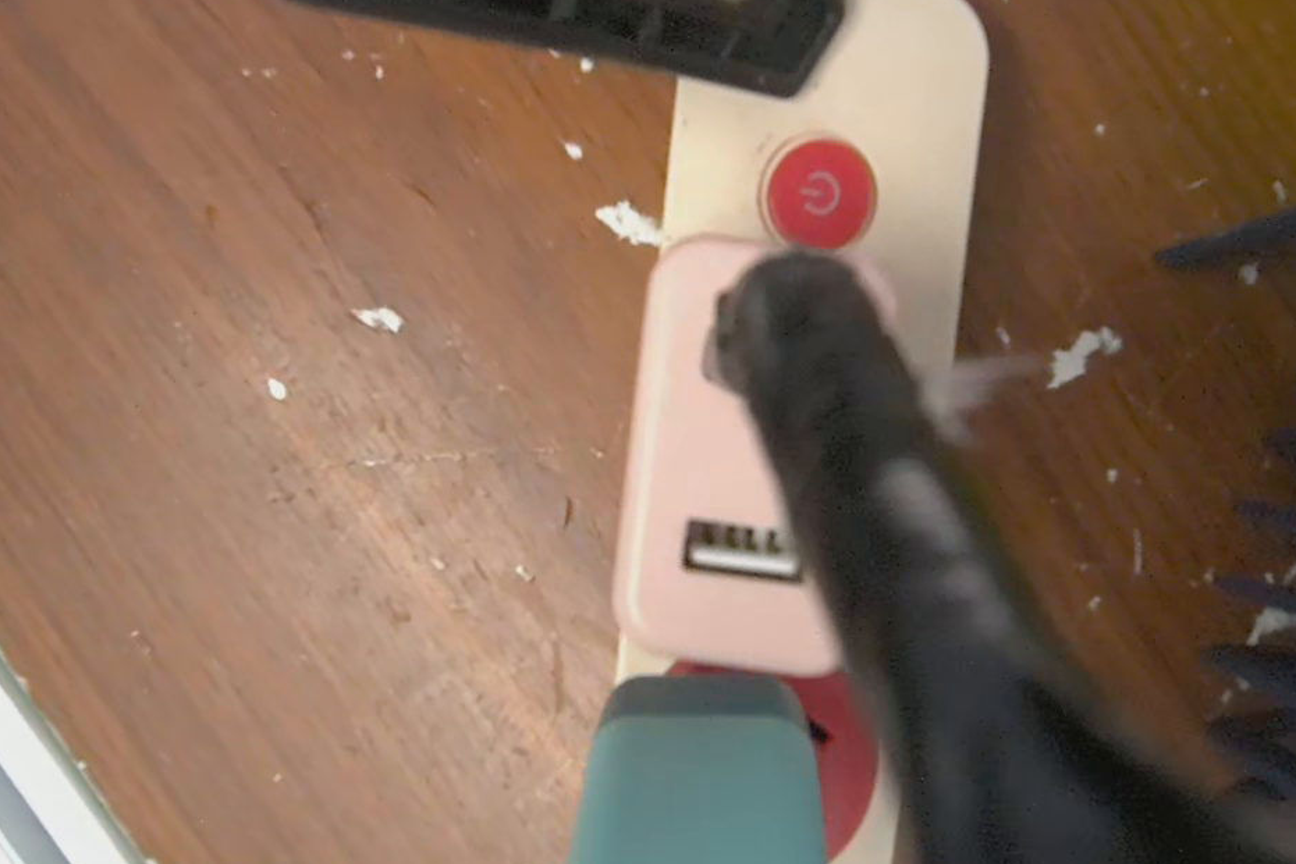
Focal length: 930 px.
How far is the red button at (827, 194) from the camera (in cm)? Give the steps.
True size ~ 1.9 cm
Edge pixels: (762, 194), (877, 194)
Size in the image = 877 - 762 = 115 px
Distance from the camera = focal length * true size / size in the image = 930 * 1.9 / 115 = 15.4 cm
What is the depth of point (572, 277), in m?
0.170
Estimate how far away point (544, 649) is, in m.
0.175
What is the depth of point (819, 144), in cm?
15.5
